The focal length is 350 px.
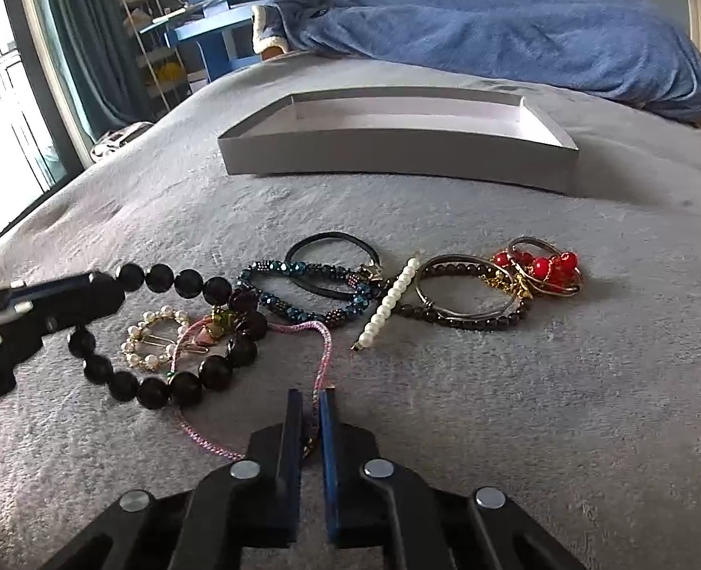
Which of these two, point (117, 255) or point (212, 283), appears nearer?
point (212, 283)

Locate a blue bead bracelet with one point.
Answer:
(300,295)

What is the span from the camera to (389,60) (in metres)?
0.84

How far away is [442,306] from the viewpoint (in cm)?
15.8

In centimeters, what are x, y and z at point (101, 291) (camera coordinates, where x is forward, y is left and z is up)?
(12.3, 10.4, -0.1)

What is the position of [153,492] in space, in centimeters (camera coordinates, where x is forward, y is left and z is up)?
(9.5, 6.8, -7.3)

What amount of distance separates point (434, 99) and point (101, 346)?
40.8 centimetres

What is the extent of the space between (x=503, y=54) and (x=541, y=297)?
0.88 metres

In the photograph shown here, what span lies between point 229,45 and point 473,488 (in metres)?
2.24

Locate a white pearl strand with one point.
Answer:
[389,301]

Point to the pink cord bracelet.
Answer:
(325,347)

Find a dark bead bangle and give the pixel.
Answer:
(468, 295)

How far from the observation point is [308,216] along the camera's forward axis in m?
0.23

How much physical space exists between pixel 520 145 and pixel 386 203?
0.11 m

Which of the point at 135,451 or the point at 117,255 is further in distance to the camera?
the point at 117,255

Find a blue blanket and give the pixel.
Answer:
(513, 36)

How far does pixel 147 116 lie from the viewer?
65.79 inches

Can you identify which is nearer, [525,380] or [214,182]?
[525,380]

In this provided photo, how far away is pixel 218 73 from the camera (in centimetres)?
162.2

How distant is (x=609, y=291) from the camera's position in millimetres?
154

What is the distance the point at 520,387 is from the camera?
12.1 centimetres

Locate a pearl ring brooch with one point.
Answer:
[157,337]

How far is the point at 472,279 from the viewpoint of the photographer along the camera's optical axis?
6.69 inches
